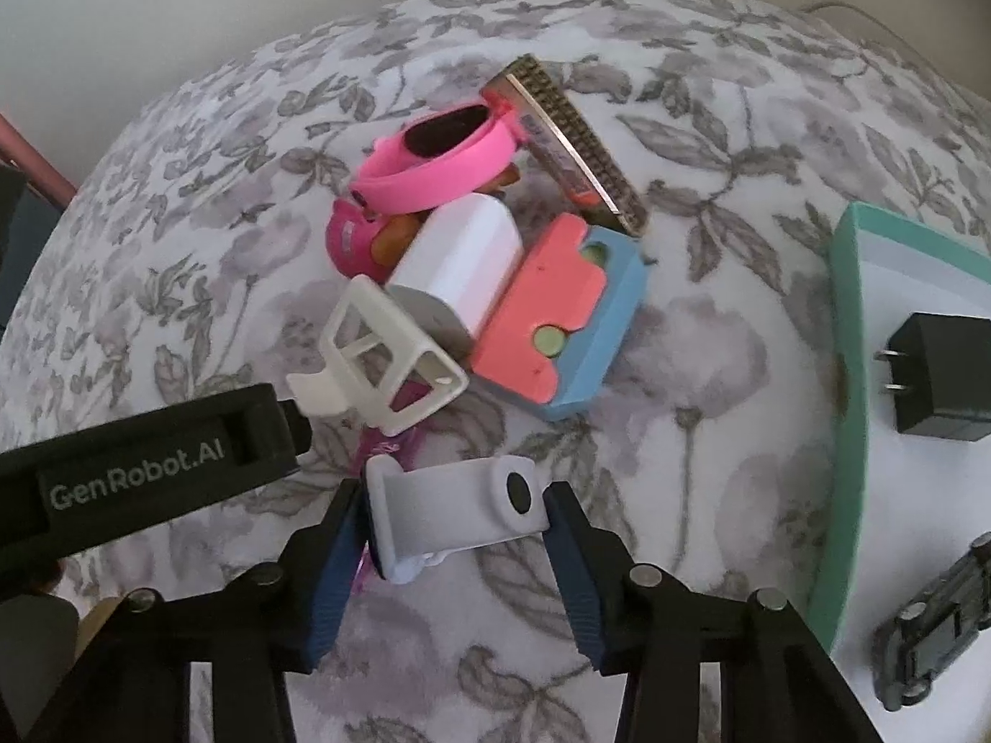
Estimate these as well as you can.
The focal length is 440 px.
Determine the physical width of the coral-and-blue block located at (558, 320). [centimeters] 4.2 centimeters
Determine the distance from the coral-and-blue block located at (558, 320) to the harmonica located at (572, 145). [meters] 0.061 meters
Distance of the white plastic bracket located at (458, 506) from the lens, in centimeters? 9.0 centimeters
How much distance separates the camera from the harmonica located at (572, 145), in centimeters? 13.2 centimeters
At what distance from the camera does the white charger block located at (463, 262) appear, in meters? 0.133 meters
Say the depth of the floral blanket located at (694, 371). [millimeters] 136 millimeters
